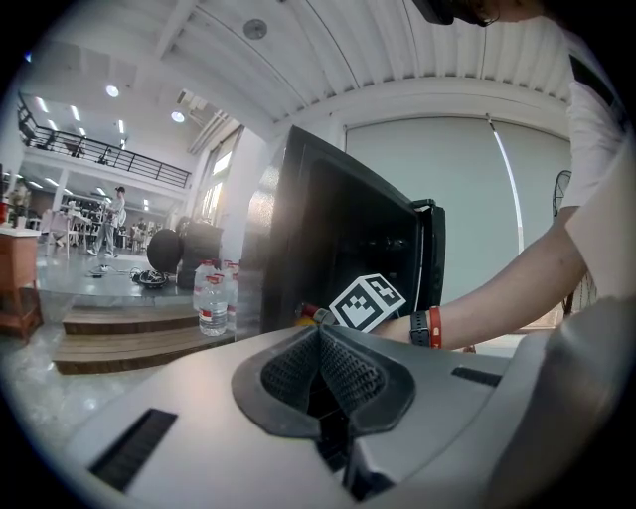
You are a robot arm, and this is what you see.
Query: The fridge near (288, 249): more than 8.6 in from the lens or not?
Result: No
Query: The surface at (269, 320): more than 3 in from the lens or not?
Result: Yes
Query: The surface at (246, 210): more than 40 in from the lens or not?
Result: Yes
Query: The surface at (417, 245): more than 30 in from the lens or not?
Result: No
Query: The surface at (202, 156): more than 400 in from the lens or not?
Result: No
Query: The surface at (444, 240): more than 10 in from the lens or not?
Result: Yes
